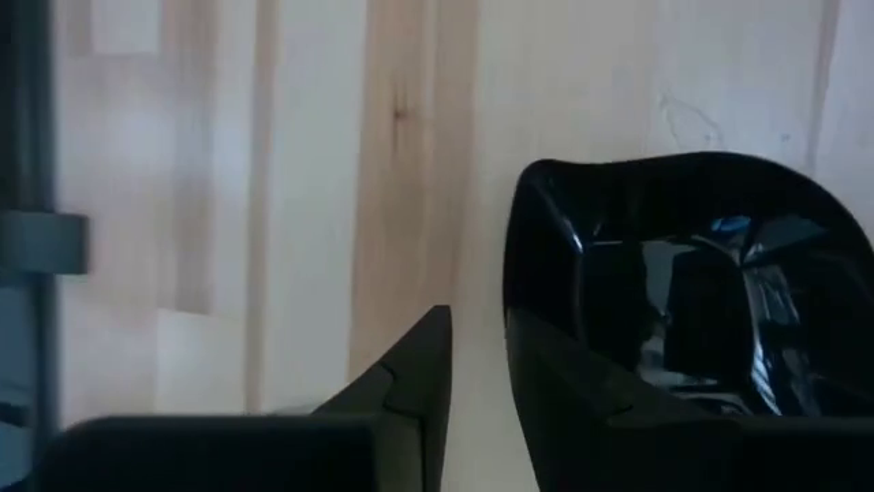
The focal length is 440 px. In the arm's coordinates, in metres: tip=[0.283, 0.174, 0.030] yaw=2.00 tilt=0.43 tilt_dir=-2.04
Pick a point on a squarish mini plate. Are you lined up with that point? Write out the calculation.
Squarish mini plate: pixel (669, 280)
Spot straight below the gripper: (497, 305)
Error right in the picture ≈ 0.048 m
Error up in the picture ≈ 0.010 m
Picture right, in the arm's axes = (cos(yaw), sin(yaw)) = (cos(2.00), sin(2.00)) = (-0.416, 0.909)
Picture up, in the arm's axes = (-sin(yaw), cos(yaw)) = (-0.909, -0.416)
Move = error right × picture right + error up × picture up = 0.048 × (-0.416, 0.909) + 0.010 × (-0.909, -0.416) = (-0.029, 0.039) m
Goal = tip + move = (0.283, 0.174) + (-0.029, 0.039) = (0.254, 0.213) m
Distance to move = √((-0.029)² + 0.039²) = 0.049 m
Lined up (within 0.02 m)? 0.049 ≥ 0.02, so no
